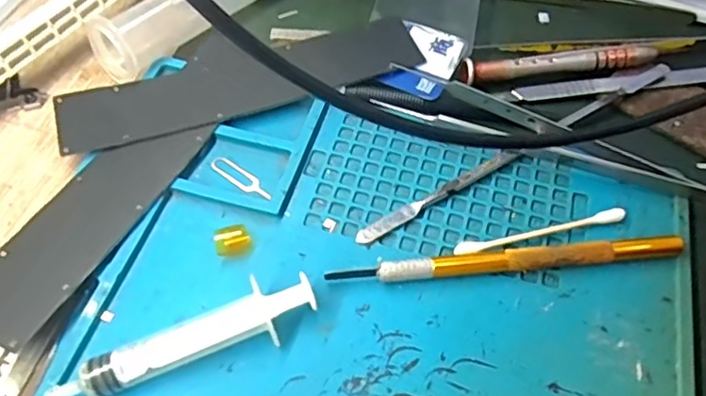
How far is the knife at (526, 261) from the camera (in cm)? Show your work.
Edges: (323, 276), (685, 245)
True size across the line of sight ≈ 13.8 cm
Apparent size = √((685 − 323)² + (276 − 245)²) = 363 px
Focal length ≈ 590 px
Distance = focal length × true size / apparent size = 590 × 13.8 / 363 = 22.4 cm
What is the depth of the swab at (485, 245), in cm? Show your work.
Edges: (452, 251), (626, 213)
True size across the line of sight ≈ 7.0 cm
Apparent size = √((626 − 452)² + (251 − 213)²) = 178 px
Distance = focal length × true size / apparent size = 590 × 7.0 / 178 = 23.2 cm
